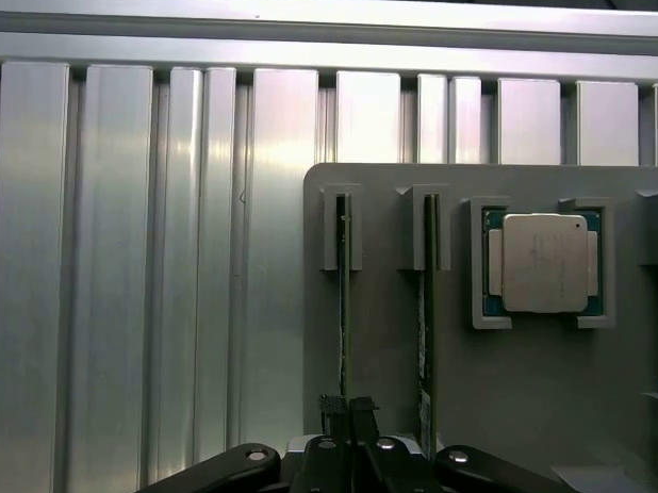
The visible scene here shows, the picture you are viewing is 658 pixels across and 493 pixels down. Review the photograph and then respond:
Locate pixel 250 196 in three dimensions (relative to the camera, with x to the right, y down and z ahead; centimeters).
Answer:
(-3.7, -2.4, 19.9)

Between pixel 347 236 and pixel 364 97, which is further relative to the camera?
pixel 364 97

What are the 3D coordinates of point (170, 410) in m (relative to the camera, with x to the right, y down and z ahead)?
(-0.074, 0.077, 0.193)

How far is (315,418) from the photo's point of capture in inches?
7.44

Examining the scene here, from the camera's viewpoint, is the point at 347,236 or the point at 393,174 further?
the point at 393,174

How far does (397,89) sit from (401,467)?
6.68 inches

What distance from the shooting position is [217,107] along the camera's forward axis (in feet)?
0.662

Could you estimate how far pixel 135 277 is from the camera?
195 mm

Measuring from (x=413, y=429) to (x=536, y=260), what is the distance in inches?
3.65

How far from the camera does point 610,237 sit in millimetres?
185

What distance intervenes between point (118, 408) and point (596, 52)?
0.292 meters

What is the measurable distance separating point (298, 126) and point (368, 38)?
0.057 m

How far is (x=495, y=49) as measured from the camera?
21.0 cm

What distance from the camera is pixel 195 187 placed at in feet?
0.657

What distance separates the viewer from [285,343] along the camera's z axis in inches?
7.63

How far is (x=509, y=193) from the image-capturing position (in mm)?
197

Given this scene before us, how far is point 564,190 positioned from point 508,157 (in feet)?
0.100

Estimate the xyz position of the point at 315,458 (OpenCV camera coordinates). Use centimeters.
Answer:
(-0.3, 5.1, 10.0)

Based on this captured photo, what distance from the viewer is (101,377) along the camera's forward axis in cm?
19.2

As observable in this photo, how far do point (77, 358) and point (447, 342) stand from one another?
17.2 cm

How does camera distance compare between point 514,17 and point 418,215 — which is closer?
point 418,215
